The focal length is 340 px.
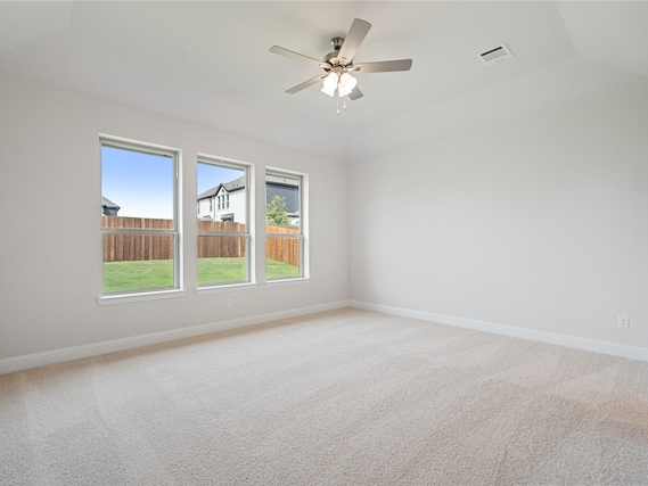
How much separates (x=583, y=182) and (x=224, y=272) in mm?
4422

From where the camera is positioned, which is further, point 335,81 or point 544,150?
point 544,150

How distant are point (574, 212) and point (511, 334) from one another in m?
1.59

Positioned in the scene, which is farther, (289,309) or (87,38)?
(289,309)

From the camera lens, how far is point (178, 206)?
13.8 ft

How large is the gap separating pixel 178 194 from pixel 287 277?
82.5 inches

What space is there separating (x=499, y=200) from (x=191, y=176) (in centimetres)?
389

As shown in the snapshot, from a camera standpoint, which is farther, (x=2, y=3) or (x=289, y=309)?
(x=289, y=309)

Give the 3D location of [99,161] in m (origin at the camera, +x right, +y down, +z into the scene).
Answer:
(-2.34, -0.85, 3.53)

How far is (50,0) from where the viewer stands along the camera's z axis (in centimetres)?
238

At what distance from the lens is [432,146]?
16.5 feet

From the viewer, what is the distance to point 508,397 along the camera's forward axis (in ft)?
8.44

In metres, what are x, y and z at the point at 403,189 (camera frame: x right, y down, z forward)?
(1.24, -0.84, 5.38)

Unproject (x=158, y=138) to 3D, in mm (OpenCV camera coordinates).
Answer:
(-1909, -1209, 3920)

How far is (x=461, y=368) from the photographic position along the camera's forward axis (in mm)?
3170

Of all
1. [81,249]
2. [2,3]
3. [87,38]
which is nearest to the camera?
[2,3]

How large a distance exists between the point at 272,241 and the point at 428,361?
115 inches

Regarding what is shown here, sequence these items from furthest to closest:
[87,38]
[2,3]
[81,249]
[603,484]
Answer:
[81,249] → [87,38] → [2,3] → [603,484]

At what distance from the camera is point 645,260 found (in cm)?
340

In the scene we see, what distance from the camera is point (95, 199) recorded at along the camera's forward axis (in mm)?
3491

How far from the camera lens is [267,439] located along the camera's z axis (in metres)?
2.00

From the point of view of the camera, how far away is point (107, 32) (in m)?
2.81

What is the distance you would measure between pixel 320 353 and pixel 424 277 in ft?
7.49
